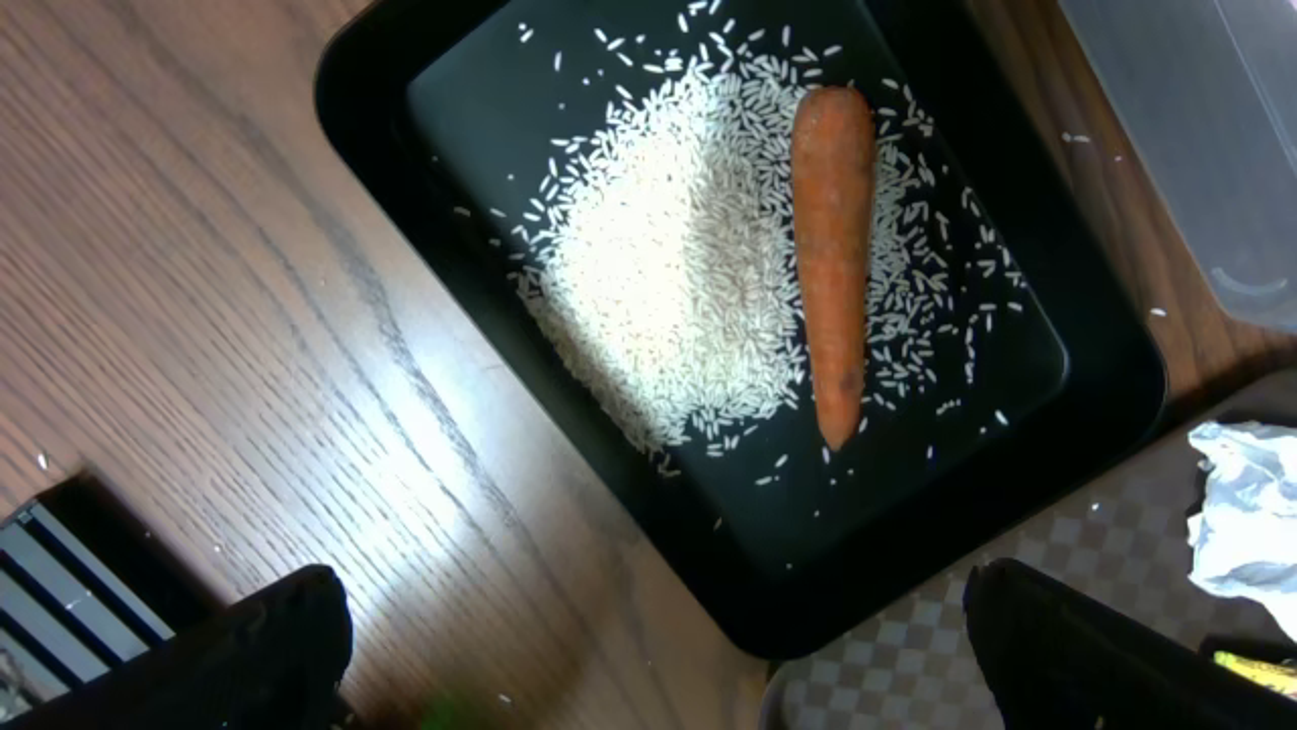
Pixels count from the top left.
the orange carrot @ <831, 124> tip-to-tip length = 0.135 metres.
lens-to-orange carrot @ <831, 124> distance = 0.216 metres.
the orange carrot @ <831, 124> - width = 0.024 metres.
